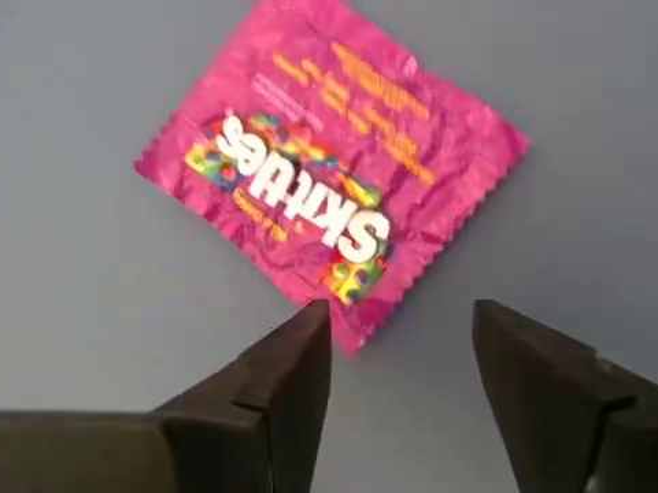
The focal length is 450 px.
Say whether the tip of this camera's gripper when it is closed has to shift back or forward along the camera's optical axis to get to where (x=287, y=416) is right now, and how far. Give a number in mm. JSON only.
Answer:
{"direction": "back", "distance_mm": 42}

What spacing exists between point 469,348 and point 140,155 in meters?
0.12

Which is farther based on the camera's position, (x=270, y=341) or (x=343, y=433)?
(x=343, y=433)

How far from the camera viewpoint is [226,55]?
0.14 m

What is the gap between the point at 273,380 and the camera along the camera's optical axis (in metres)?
0.07

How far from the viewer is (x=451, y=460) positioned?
116mm

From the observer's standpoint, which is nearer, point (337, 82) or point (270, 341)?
point (270, 341)

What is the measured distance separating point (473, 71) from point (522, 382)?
0.260 ft

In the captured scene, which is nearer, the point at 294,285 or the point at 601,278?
the point at 601,278

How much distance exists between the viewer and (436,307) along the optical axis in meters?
0.12

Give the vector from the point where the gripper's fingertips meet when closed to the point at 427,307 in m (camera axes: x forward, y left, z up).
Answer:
(0.010, -0.008, 0.004)

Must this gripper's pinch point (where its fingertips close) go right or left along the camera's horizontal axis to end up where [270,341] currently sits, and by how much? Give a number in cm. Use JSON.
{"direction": "left", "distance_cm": 2.9}

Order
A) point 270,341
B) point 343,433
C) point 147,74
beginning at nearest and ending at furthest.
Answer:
point 270,341
point 343,433
point 147,74

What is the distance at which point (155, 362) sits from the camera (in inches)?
5.85

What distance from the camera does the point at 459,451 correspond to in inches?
4.52

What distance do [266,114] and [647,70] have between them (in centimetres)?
10.0

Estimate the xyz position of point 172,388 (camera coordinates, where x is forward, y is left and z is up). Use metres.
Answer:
(0.147, 0.050, -0.046)

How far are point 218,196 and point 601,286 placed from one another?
0.358 ft

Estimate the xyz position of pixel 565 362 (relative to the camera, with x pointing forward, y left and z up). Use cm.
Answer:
(6.9, -3.9, -1.9)

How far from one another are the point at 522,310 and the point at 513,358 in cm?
3.1

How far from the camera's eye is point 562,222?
0.349ft

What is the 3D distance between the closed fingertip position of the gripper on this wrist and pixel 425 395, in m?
0.02

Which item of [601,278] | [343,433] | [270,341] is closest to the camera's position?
[270,341]

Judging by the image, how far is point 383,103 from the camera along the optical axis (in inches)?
4.81

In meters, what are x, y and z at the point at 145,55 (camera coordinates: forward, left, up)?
(0.151, 0.060, 0.063)

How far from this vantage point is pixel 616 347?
10.2 cm

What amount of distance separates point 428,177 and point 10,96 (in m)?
0.16
